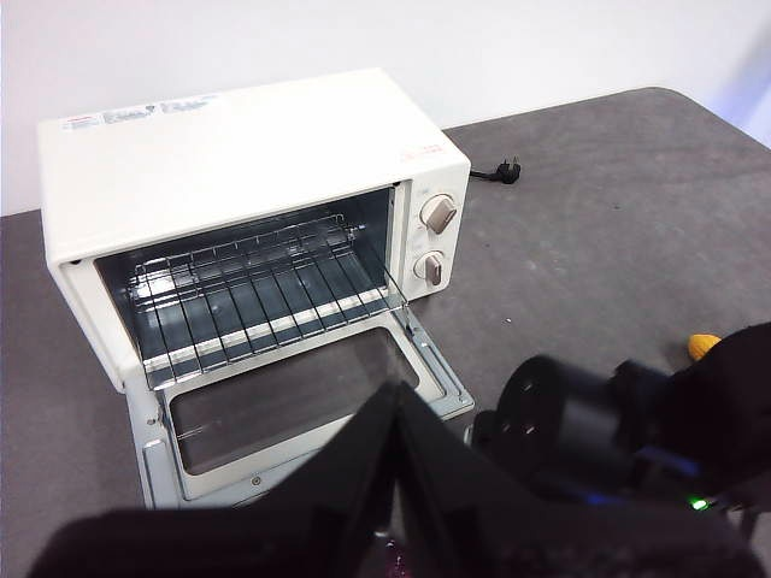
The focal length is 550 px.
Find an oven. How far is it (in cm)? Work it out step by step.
Position in the image: (240, 143)
Edges: (77, 321), (453, 263)
Size in the image = sqrt((453 - 77)**2 + (321 - 263)**2) = 380 px
Real size ~ 36.4 cm
Distance = focal length * real size / size in the image = 550 * 36.4 / 380 = 52.7 cm
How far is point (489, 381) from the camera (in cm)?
58.8
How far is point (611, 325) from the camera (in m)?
0.651
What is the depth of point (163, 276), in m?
0.607
